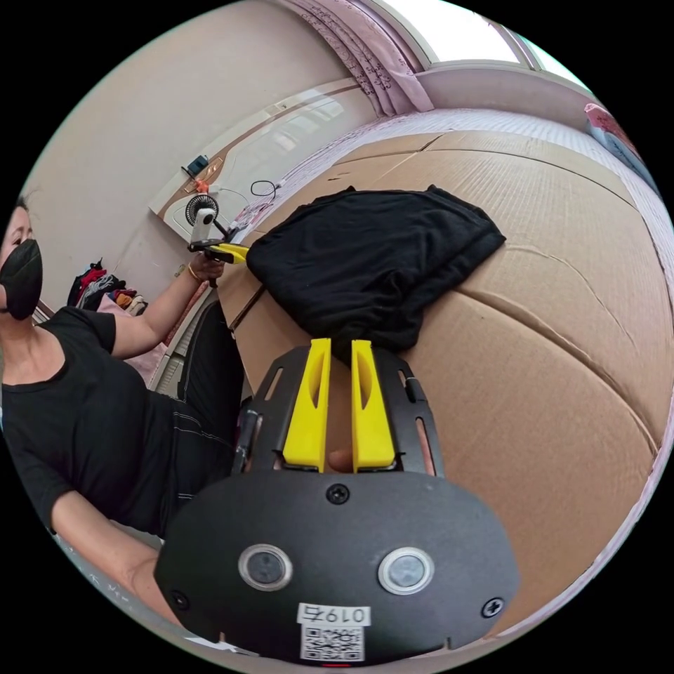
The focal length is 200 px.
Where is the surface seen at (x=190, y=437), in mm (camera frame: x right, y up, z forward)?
(-448, -286, 456)

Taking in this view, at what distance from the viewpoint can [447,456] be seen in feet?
0.53

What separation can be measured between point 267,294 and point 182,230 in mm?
1575

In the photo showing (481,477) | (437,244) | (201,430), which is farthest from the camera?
(201,430)

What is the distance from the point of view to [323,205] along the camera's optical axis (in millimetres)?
547

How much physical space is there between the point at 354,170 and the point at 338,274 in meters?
0.74

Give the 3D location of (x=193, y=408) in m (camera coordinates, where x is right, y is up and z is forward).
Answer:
(-0.555, -0.251, 0.609)

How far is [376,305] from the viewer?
23.5 cm

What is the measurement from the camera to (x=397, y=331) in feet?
0.73

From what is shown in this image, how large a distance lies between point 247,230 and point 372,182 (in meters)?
0.90

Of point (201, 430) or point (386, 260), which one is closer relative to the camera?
point (386, 260)

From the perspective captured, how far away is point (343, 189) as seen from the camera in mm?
605

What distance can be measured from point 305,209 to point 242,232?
2.539ft

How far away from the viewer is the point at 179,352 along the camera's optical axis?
4.235ft

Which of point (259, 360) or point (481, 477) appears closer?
point (481, 477)

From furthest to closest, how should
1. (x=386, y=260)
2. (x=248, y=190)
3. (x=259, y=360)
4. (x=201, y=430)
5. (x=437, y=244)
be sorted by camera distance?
(x=248, y=190), (x=201, y=430), (x=259, y=360), (x=386, y=260), (x=437, y=244)

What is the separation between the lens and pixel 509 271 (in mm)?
199

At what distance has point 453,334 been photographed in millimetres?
212

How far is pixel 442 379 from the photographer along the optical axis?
0.648 feet

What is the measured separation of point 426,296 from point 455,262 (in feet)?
0.24

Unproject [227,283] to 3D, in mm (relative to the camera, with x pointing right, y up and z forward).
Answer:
(-453, 242, 714)

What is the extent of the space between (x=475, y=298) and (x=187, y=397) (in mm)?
913

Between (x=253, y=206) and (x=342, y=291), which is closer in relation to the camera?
(x=342, y=291)
